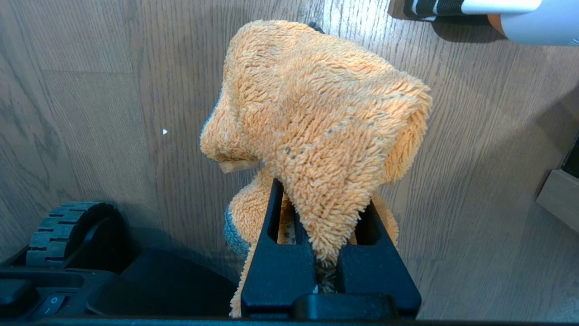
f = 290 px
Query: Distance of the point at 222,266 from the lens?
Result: approx. 20.9 inches
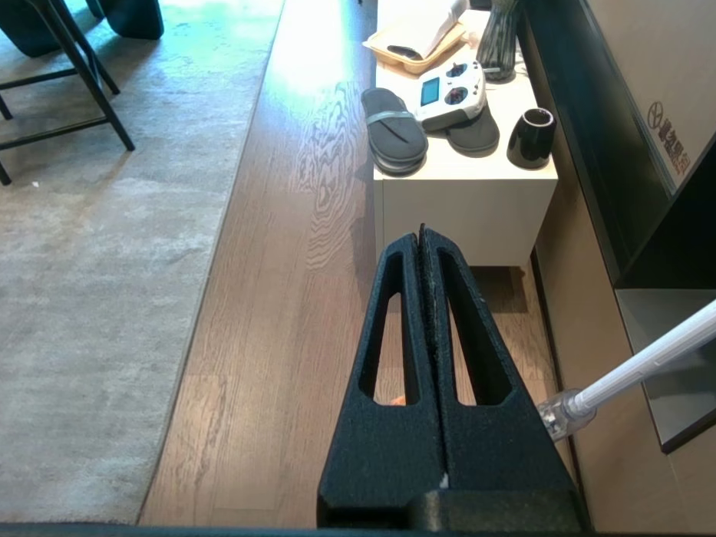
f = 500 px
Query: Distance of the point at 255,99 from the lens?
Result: approx. 73.9 inches
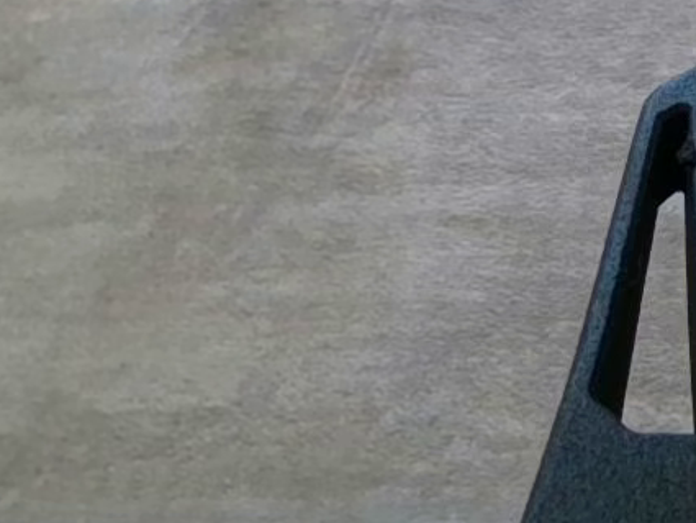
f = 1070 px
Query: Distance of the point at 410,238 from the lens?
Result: approx. 34.6 inches
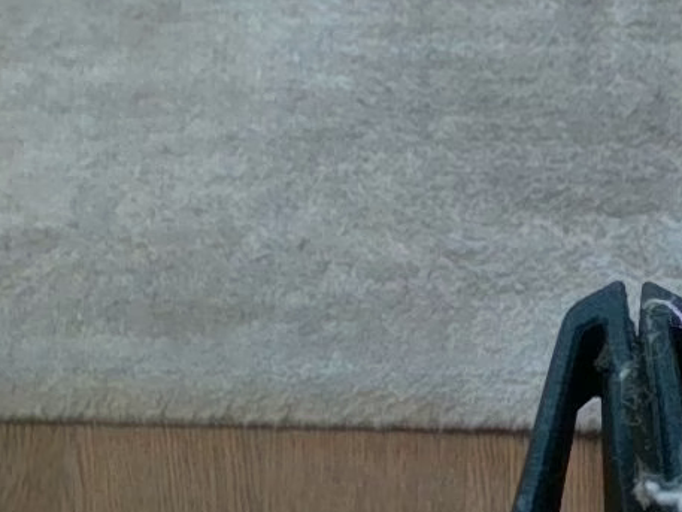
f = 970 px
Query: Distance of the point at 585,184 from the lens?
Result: approx. 23.1 inches
